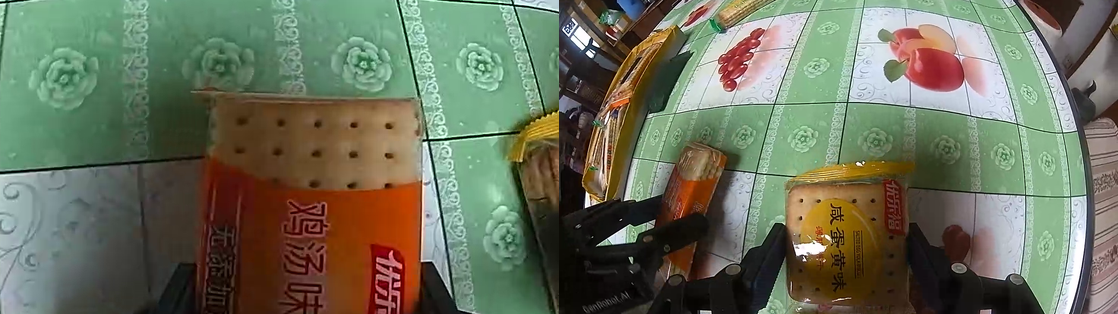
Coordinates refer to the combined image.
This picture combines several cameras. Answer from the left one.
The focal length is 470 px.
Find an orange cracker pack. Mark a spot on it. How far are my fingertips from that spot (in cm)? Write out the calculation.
Where the fingertips would meet: at (303, 275), depth ≈ 13.1 cm
Orange cracker pack: at (308, 263), depth ≈ 10.2 cm
Forward = object depth - fingertip depth = 10.2 - 13.1 = -2.9 cm
Right of the fingertips ≈ 0.1 cm
Down from the fingertips ≈ -1.0 cm
Distance = √(forward² + right² + down²) = √((-2.9)² + 0.1² + (-1.0)²) = 3.1 cm
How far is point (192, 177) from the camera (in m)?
0.128
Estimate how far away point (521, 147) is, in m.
0.154
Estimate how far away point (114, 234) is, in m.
0.118
